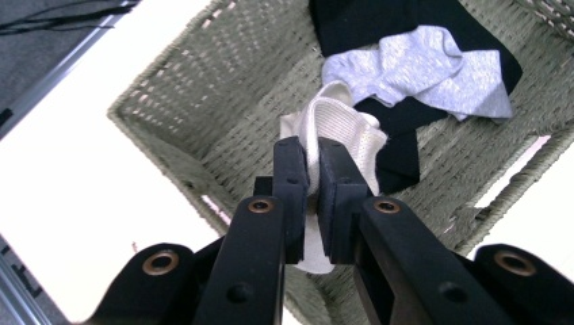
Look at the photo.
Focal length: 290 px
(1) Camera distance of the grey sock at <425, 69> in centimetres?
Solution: 29
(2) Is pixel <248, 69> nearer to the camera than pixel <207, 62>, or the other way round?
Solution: pixel <207, 62>
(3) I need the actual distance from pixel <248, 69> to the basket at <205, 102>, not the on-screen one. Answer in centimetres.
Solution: 6
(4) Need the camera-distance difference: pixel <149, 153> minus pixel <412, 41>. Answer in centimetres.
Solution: -9
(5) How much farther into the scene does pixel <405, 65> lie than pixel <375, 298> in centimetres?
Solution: 23
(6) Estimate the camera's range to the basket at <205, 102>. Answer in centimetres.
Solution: 32
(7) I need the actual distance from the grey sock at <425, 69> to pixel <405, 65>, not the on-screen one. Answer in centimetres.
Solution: 2
